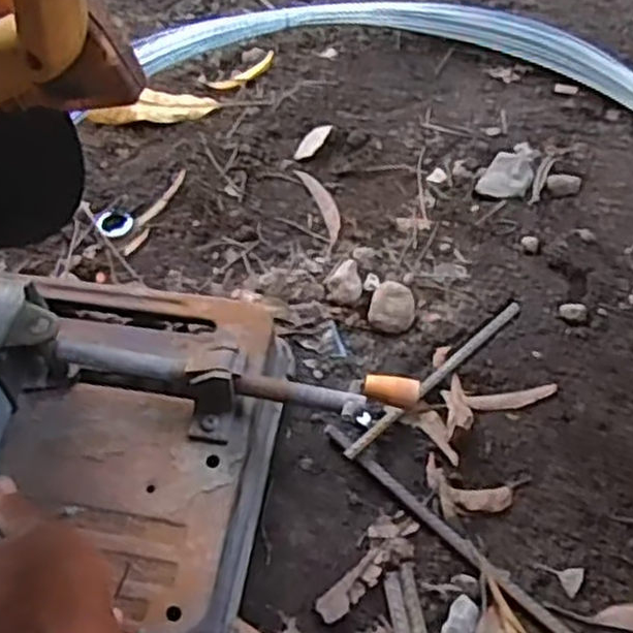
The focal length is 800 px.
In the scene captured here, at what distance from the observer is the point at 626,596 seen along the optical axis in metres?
0.591

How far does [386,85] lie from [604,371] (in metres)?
0.375

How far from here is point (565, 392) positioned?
67.2 cm

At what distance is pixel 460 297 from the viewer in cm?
71.7

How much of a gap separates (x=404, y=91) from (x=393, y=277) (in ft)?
0.755

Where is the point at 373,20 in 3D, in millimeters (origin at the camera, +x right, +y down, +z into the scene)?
(60, -315, 846)

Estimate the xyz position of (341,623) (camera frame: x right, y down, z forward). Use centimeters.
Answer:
(1.8, 22.7, 59.0)

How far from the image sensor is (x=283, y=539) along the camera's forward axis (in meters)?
0.623

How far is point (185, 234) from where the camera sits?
770 millimetres

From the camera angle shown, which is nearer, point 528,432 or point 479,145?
point 528,432

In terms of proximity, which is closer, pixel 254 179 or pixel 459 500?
pixel 459 500

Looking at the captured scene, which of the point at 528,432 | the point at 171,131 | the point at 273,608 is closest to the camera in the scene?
the point at 273,608

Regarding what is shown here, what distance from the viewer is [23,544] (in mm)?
448

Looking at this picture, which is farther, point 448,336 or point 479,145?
point 479,145

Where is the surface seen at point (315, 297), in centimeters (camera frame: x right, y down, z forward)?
(-0.1, -1.7, 72.7)

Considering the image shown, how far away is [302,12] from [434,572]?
57.3 cm

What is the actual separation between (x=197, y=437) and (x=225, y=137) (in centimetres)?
37.0

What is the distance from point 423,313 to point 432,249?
0.232 feet

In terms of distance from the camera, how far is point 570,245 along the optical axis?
73.4cm

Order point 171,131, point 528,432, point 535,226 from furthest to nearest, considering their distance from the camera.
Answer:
point 171,131 → point 535,226 → point 528,432

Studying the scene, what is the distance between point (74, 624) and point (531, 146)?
0.614 m

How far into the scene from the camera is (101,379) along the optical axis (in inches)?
24.02

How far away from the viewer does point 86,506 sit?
21.79 inches
